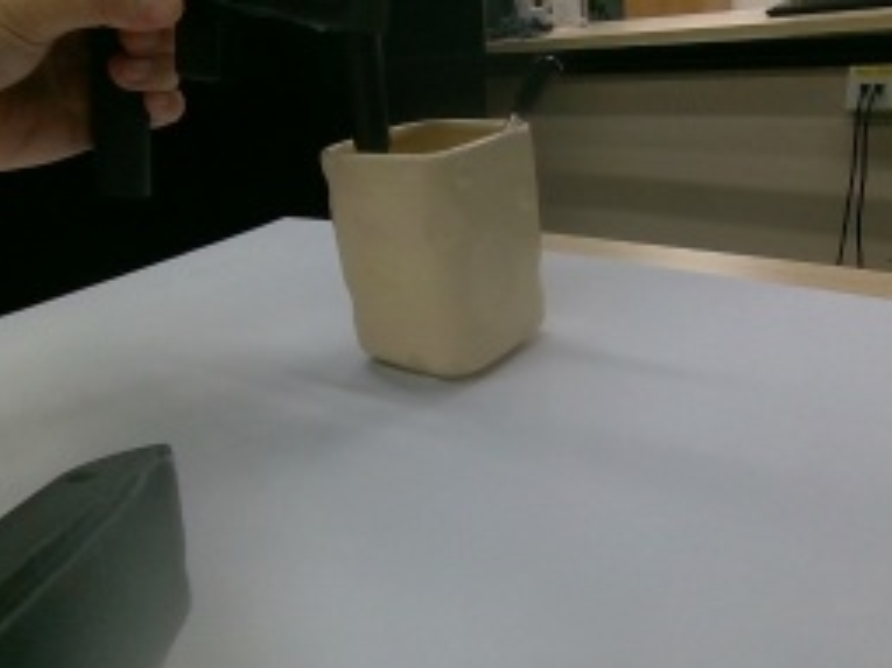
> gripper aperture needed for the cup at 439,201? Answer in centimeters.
10 centimeters.
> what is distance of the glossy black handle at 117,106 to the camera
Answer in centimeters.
32 centimeters.
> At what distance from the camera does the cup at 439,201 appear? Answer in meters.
0.32 meters.
